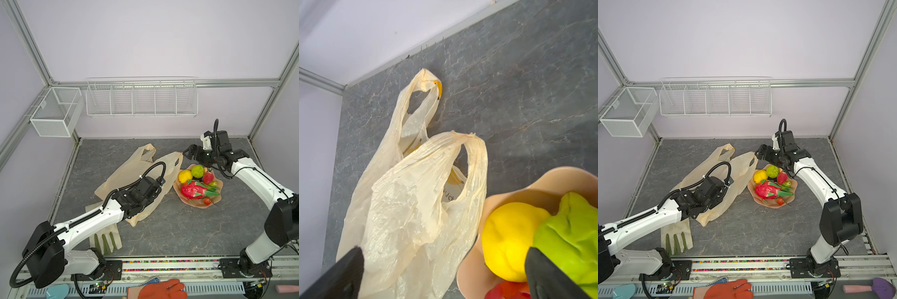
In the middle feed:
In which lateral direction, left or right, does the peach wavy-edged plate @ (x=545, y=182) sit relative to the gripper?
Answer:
right
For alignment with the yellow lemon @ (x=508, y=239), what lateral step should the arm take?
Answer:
6.6 centimeters to the right
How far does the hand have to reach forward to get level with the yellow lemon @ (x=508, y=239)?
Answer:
approx. 6.6 centimeters
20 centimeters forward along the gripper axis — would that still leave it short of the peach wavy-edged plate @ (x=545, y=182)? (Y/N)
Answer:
N
